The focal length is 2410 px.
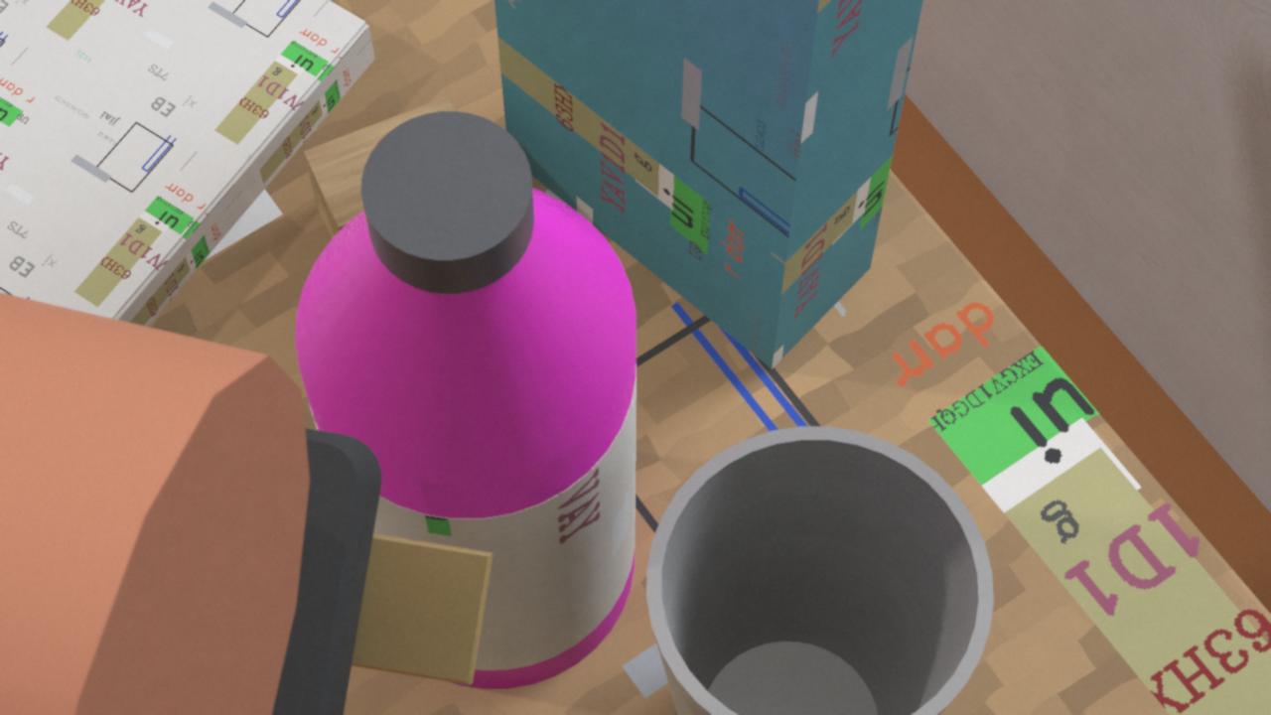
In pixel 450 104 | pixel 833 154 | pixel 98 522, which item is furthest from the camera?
pixel 450 104

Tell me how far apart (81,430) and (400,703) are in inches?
14.60

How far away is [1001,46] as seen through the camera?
131.0 cm

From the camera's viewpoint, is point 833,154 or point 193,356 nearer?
point 193,356

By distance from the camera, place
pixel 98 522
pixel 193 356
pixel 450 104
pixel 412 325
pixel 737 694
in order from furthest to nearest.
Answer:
pixel 450 104
pixel 737 694
pixel 412 325
pixel 193 356
pixel 98 522

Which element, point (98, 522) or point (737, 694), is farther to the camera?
point (737, 694)

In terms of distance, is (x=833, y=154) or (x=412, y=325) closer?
(x=412, y=325)

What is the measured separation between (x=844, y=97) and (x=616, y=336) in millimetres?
85

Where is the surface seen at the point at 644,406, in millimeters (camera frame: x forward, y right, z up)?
(607, 2, -12)

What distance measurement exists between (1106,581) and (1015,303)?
0.816 meters

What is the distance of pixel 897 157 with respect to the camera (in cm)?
143.3

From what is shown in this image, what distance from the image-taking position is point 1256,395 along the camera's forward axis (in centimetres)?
127.6

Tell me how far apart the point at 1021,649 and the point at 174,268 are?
23.2 cm

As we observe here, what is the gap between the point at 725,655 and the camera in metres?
0.569

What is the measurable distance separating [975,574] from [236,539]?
26.9 cm

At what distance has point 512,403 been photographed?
0.450 metres

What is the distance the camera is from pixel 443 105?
24.09 inches

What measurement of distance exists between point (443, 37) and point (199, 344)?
43.2 centimetres

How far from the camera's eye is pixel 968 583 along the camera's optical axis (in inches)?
19.16

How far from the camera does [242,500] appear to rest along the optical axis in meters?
0.235

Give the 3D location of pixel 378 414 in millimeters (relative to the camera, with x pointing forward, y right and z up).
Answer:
(454, -48, -11)

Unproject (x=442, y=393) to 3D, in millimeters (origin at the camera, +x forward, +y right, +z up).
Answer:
(446, -36, -7)

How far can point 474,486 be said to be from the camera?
46.0cm
